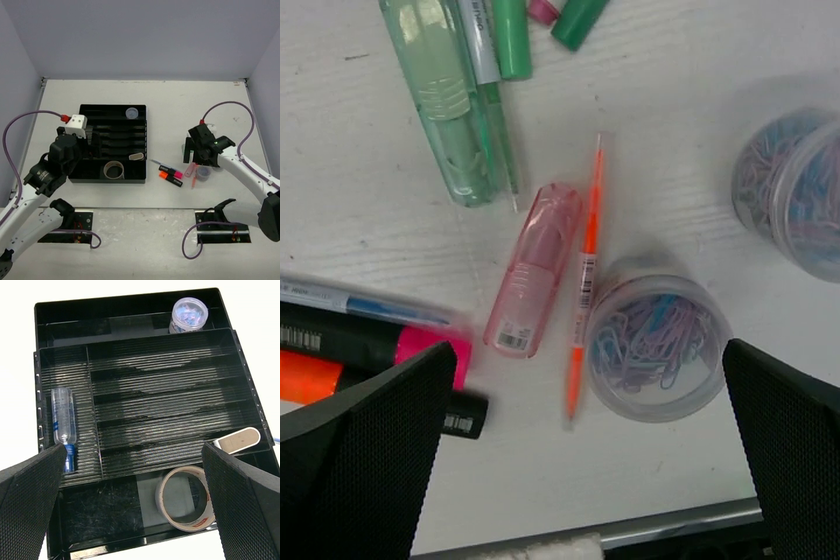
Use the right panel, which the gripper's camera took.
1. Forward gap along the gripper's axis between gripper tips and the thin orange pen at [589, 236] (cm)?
Approx. 6.6 cm.
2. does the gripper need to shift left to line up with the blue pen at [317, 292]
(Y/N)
Y.
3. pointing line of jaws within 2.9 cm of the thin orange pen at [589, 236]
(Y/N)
Y.
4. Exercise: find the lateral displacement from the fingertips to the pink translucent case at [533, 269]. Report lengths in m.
Left by 0.026 m.
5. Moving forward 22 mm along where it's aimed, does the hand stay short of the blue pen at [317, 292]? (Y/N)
Y.
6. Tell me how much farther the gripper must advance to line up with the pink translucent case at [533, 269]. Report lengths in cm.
Approx. 5.5 cm.
